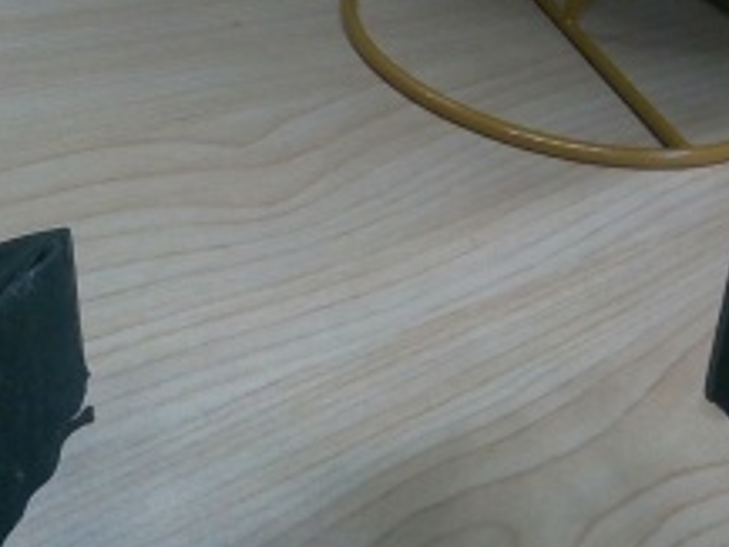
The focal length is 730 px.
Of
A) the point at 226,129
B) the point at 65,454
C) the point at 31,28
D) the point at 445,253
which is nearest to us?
the point at 65,454

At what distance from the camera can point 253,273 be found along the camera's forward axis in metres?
0.172

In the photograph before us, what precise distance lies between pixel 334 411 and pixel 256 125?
98 mm

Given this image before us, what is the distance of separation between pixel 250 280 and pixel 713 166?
0.145 meters

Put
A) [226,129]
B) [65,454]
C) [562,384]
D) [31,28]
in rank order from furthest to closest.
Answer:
1. [31,28]
2. [226,129]
3. [562,384]
4. [65,454]

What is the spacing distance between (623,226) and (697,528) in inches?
3.30

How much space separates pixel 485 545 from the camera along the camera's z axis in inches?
5.24

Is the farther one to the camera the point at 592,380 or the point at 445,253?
the point at 445,253

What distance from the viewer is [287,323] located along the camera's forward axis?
0.533ft

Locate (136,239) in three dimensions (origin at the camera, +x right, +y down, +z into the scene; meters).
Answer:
(-0.056, -0.008, 0.175)

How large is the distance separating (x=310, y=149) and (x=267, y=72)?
4.3 cm

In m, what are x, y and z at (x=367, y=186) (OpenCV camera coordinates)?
(0.001, -0.024, 0.199)

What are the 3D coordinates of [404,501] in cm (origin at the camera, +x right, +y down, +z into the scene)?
(0.7, 4.2, 13.7)

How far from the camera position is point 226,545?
12.7 cm

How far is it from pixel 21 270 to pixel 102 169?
0.120 metres

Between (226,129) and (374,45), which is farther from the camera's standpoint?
(374,45)

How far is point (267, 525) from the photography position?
13.1 cm

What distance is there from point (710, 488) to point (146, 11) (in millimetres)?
223

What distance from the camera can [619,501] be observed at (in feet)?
0.466

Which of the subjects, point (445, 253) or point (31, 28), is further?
point (31, 28)

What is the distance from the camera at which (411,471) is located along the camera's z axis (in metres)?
0.141

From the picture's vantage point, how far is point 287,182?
0.642 ft

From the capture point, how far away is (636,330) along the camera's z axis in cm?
17.3
